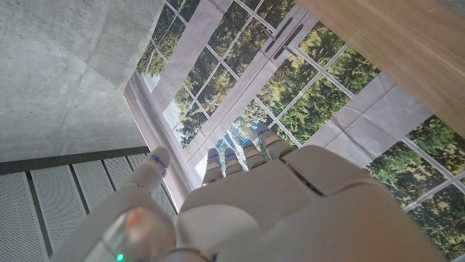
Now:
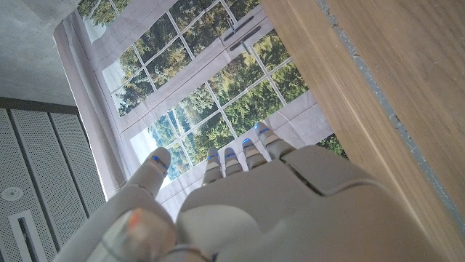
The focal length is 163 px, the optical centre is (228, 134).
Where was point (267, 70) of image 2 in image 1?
[320, 66]
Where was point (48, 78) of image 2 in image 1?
[123, 129]
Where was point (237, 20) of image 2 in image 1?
[276, 27]
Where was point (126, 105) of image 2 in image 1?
[186, 137]
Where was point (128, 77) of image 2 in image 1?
[184, 112]
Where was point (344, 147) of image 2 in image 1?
[456, 129]
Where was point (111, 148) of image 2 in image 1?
[180, 178]
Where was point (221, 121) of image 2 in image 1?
[280, 132]
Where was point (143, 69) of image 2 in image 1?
[195, 102]
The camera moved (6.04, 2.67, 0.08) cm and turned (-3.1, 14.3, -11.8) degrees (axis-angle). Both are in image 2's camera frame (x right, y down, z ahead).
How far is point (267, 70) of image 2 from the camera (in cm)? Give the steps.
Match in image 1: (320, 66)
Lens distortion: small, but non-square pixels can throw off triangulation
Estimated depth ≈ 55.9 cm
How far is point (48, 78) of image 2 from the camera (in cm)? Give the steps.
Match in image 1: (123, 129)
Lens distortion: small, but non-square pixels can throw off triangulation
Estimated depth ≈ 111.2 cm
